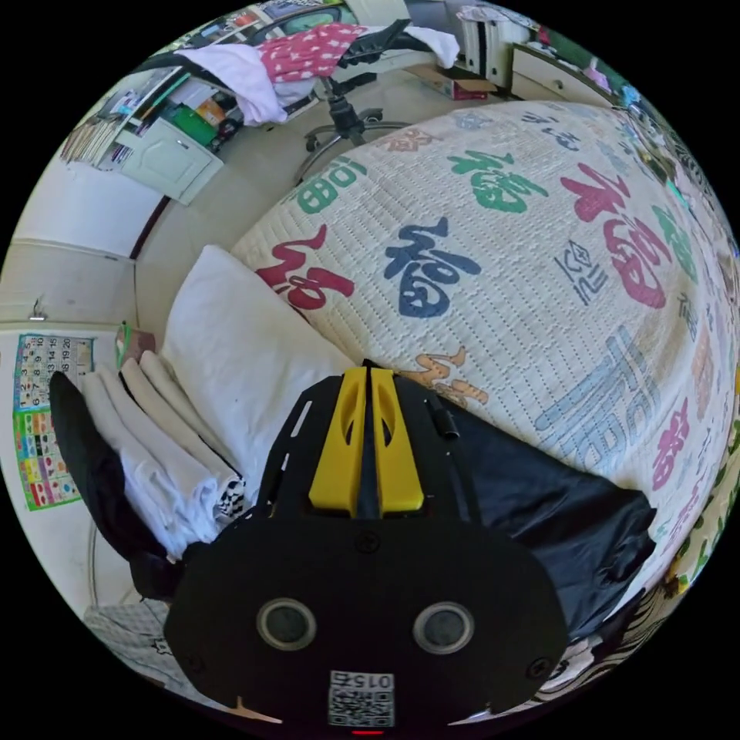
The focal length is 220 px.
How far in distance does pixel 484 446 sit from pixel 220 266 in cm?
36.9

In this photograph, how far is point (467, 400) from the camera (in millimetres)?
186

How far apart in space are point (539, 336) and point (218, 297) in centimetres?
35.7

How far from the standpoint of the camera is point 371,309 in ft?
0.670

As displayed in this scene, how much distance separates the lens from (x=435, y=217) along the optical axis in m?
0.180

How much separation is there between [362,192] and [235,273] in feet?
0.597

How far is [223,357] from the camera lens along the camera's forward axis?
218 millimetres

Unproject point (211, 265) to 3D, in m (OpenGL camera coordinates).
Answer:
(-0.217, 0.150, -0.221)

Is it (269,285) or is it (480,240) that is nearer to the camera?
(480,240)

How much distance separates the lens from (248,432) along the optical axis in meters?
0.217

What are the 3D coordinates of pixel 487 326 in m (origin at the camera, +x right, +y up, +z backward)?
(0.104, 0.046, -0.176)

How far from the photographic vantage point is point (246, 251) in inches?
9.55

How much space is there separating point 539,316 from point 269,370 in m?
0.272

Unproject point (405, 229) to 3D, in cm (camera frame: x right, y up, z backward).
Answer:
(3.3, 14.9, -18.8)

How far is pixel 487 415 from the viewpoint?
0.182 meters

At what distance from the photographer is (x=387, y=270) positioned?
0.197m

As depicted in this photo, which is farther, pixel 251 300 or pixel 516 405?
pixel 251 300

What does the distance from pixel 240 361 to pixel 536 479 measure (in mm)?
334

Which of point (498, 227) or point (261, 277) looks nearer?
point (498, 227)

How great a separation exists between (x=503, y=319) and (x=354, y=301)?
14.4 centimetres

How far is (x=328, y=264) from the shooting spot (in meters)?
0.213
